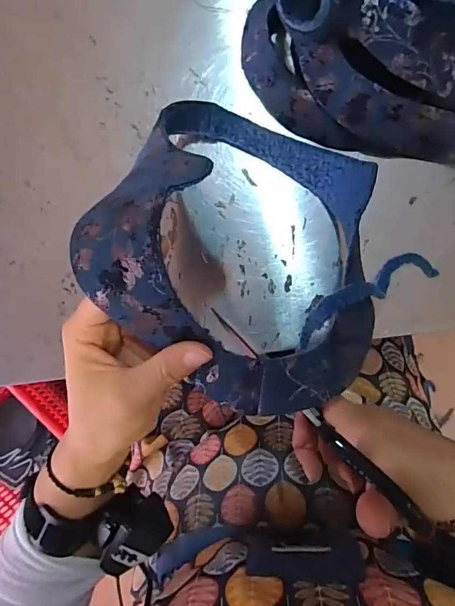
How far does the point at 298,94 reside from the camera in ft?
1.072

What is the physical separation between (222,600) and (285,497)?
0.430ft

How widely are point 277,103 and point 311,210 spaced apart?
0.286ft

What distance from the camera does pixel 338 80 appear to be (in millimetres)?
312

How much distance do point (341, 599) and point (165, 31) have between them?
0.434 m

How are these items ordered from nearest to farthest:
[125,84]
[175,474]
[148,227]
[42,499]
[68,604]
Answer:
1. [148,227]
2. [42,499]
3. [68,604]
4. [125,84]
5. [175,474]

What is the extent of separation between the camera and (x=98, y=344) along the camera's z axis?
0.237m

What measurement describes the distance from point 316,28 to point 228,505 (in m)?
0.383

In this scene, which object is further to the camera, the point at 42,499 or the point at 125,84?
the point at 125,84

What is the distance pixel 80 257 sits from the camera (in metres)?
0.213

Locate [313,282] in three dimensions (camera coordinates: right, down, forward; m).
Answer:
(0.070, -0.016, 0.344)

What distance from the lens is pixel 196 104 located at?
0.324m

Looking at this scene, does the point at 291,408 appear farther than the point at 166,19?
No

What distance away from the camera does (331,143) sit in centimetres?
33.7

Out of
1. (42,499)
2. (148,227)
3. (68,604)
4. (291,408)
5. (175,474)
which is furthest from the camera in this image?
(175,474)

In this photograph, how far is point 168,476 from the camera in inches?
17.94

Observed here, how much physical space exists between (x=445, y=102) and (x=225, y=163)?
0.539 feet

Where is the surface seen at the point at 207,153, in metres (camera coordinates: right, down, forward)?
(-0.017, -0.123, 0.350)

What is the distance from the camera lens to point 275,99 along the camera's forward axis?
1.095 feet

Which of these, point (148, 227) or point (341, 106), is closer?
point (148, 227)

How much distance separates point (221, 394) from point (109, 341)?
7.1cm

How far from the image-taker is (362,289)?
26.0cm

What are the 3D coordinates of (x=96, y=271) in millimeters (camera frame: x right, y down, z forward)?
(-65, -16, 211)
